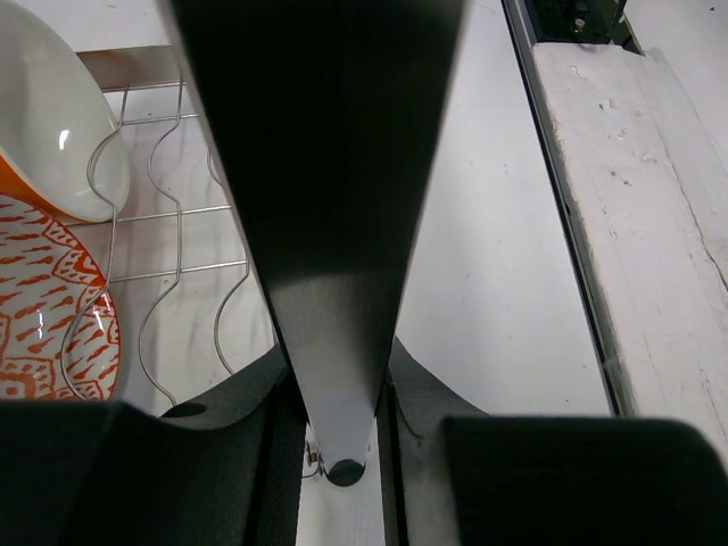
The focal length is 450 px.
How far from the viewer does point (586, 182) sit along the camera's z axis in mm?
346

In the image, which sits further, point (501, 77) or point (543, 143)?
point (501, 77)

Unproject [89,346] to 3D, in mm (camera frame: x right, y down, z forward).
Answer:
(-142, 37, 229)

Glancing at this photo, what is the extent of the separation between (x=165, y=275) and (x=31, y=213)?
0.291 feet

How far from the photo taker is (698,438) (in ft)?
0.111

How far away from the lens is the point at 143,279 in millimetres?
298

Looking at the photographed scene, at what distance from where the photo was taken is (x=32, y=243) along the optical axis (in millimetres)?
227

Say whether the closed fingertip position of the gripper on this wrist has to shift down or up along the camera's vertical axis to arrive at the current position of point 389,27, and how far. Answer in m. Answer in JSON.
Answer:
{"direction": "up", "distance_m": 0.038}

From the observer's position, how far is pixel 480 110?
0.388m

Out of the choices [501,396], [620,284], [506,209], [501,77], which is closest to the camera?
[501,396]

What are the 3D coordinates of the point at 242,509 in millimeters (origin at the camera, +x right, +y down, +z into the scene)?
(-18, 34, 65)

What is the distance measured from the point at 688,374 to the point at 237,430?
308 mm

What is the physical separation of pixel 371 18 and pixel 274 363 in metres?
0.082

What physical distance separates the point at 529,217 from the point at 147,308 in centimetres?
27.7

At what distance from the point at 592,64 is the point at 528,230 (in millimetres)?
211

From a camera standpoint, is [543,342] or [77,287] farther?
[543,342]

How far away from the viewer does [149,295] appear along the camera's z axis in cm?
29.2

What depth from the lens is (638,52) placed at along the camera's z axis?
1.475 ft

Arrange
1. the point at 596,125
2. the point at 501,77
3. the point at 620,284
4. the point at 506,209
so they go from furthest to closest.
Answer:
the point at 501,77 > the point at 596,125 > the point at 506,209 > the point at 620,284

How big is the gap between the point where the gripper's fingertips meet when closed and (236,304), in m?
0.161

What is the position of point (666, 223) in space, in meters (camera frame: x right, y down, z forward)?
(0.228, -0.039, 0.331)

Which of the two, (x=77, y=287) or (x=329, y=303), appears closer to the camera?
(x=329, y=303)

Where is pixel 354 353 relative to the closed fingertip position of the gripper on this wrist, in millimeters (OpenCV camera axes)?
(4, -3, -65)

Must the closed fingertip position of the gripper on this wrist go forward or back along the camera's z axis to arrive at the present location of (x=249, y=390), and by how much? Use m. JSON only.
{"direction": "back", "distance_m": 0.062}

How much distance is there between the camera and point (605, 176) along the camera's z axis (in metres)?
0.349

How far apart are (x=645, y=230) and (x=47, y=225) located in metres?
0.387

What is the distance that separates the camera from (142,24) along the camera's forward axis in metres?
0.434
